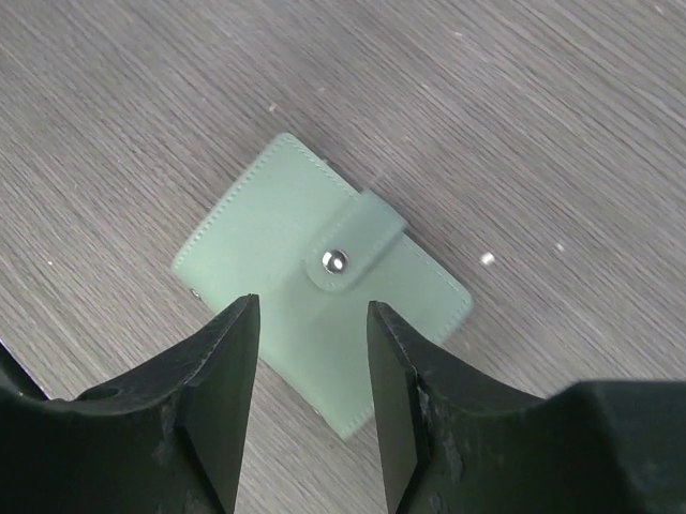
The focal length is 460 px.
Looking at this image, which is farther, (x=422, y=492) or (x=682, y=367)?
(x=682, y=367)

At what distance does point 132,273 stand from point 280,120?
9.9cm

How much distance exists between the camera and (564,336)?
192mm

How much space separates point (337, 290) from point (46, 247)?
0.15 metres

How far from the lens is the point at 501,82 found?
197 millimetres

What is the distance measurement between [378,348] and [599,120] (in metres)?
0.15

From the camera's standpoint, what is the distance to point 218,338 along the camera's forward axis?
104 mm

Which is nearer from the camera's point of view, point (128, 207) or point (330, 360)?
point (330, 360)

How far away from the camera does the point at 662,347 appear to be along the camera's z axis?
7.43 inches

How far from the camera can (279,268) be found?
7.46 inches

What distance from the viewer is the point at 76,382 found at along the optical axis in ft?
0.70

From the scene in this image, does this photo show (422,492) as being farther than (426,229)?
No

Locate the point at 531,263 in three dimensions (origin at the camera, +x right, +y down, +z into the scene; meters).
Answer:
(0.077, 0.003, 0.194)

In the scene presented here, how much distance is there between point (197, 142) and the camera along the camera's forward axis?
209 mm

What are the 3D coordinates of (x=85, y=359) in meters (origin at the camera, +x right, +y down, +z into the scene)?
(-0.123, 0.049, 0.212)

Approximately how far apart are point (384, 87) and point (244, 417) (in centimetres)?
14.8

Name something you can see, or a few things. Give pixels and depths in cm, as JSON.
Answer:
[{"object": "worktop", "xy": [558, 129], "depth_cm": 19.5}, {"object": "card holder", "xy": [321, 284], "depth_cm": 18.4}]

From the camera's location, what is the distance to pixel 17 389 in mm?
216
